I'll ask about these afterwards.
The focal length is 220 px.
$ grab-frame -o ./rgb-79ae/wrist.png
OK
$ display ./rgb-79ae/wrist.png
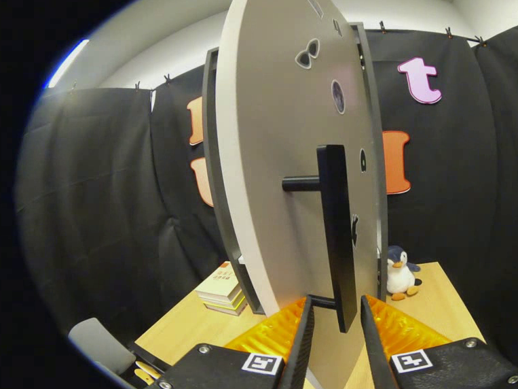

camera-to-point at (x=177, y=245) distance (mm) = 1222
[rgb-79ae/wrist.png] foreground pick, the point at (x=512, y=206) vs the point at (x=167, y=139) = point at (x=512, y=206)
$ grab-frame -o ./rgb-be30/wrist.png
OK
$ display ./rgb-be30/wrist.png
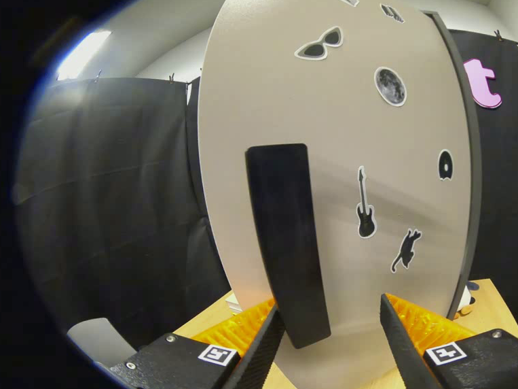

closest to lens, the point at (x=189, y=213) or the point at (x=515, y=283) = point at (x=515, y=283)
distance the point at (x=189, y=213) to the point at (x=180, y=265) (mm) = 331
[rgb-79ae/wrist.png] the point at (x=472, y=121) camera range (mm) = 517
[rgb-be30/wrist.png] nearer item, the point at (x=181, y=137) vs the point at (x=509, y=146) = point at (x=509, y=146)
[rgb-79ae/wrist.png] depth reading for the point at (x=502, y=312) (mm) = 380
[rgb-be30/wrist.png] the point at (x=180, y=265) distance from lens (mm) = 1138
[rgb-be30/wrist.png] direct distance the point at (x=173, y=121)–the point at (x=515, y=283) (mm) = 1892
